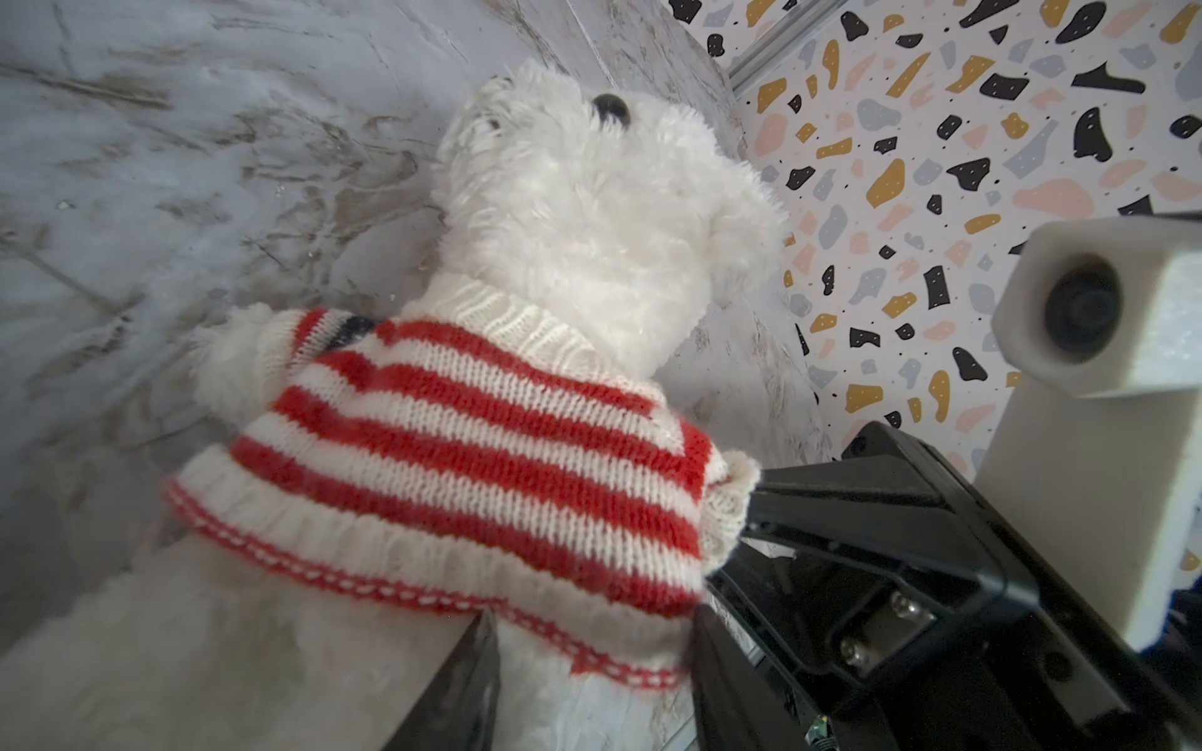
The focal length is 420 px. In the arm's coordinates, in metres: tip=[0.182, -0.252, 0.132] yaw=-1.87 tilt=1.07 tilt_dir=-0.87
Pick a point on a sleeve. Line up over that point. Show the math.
Sleeve: pixel (732, 470)
Spot straight below the gripper: (589, 639)
Offset right in the picture ≈ 0.038 m
Offset up in the picture ≈ 0.038 m
Picture right, in the arm's axes = (cos(yaw), sin(yaw)) = (cos(-1.87), sin(-1.87)) = (-0.295, -0.956)
Picture up, in the arm's axes = (-sin(yaw), cos(yaw)) = (0.956, -0.295)
Move = offset right · picture right + offset up · picture up = 0.038 · (-0.295, -0.956) + 0.038 · (0.956, -0.295) = (0.025, -0.048) m
New position = tip + move = (0.182, -0.252) + (0.025, -0.048) = (0.207, -0.300) m
Length of the move = √(0.025² + (-0.048)²) = 0.054 m
Lined up before moving (within 0.02 m)? 0.054 ≥ 0.02, so no
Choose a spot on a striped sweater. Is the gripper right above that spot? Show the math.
Striped sweater: pixel (457, 467)
Spot straight below the gripper: (589, 639)
Offset right in the picture ≈ -0.029 m
Offset up in the picture ≈ 0.034 m
Picture right, in the arm's axes = (cos(yaw), sin(yaw)) = (cos(-1.87), sin(-1.87)) = (-0.295, -0.956)
Picture up, in the arm's axes = (-sin(yaw), cos(yaw)) = (0.956, -0.295)
Move = offset right · picture right + offset up · picture up = -0.029 · (-0.295, -0.956) + 0.034 · (0.956, -0.295) = (0.041, 0.018) m
New position = tip + move = (0.182, -0.252) + (0.041, 0.018) = (0.223, -0.234) m
Length of the move = √(0.041² + 0.018²) = 0.045 m
Lined up (within 0.02 m)? 0.045 ≥ 0.02, so no
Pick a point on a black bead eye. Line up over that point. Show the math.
Black bead eye: pixel (611, 107)
Spot straight below the gripper: (589, 639)
Offset right in the picture ≈ 0.004 m
Offset up in the picture ≈ 0.153 m
Picture right, in the arm's axes = (cos(yaw), sin(yaw)) = (cos(-1.87), sin(-1.87)) = (-0.295, -0.956)
Picture up, in the arm's axes = (-sin(yaw), cos(yaw)) = (0.956, -0.295)
Move = offset right · picture right + offset up · picture up = 0.004 · (-0.295, -0.956) + 0.153 · (0.956, -0.295) = (0.145, -0.049) m
New position = tip + move = (0.182, -0.252) + (0.145, -0.049) = (0.327, -0.301) m
Length of the move = √(0.145² + (-0.049)²) = 0.153 m
Lined up before moving (within 0.02 m)? 0.153 ≥ 0.02, so no
